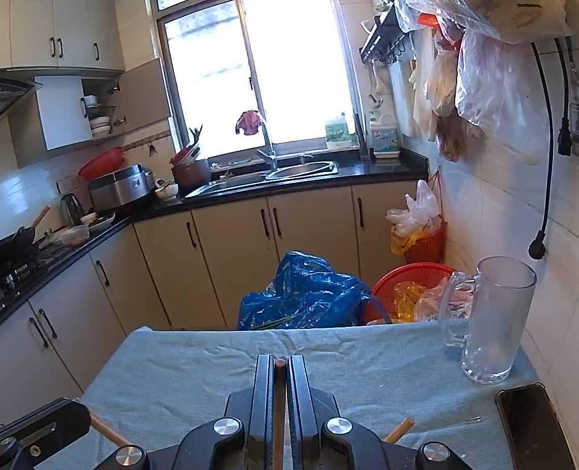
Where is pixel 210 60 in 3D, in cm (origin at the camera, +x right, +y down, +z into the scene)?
(-49.5, -117.4, 179.0)

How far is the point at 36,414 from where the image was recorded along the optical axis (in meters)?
0.090

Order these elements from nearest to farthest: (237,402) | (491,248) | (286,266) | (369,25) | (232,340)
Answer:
(237,402) → (232,340) → (491,248) → (286,266) → (369,25)

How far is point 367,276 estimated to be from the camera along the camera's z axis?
1440mm

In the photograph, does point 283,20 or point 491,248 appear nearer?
point 491,248

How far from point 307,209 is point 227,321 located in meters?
0.769

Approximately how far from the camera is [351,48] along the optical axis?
1572mm

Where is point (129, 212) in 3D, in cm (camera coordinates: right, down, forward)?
(-84.0, -14.5, 150.3)

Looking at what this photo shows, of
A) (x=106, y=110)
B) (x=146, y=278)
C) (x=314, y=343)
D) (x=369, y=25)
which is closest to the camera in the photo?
(x=314, y=343)

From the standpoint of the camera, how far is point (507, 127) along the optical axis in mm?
430

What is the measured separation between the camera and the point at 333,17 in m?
1.595

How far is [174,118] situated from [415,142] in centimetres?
146.2

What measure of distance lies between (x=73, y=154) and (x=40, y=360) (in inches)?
56.25

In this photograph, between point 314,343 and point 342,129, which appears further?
point 342,129

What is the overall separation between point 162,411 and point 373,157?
1611mm

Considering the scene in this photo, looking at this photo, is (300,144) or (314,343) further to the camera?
(300,144)

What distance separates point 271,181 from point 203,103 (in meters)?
0.898

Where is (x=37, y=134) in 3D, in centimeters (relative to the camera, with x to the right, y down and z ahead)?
(-123.2, -57.2, 113.6)

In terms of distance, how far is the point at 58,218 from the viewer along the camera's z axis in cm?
147.9

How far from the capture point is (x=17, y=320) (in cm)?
72.5

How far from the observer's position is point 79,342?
3.293ft

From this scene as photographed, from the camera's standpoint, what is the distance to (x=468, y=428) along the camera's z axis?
0.269 metres

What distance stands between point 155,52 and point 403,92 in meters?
1.527
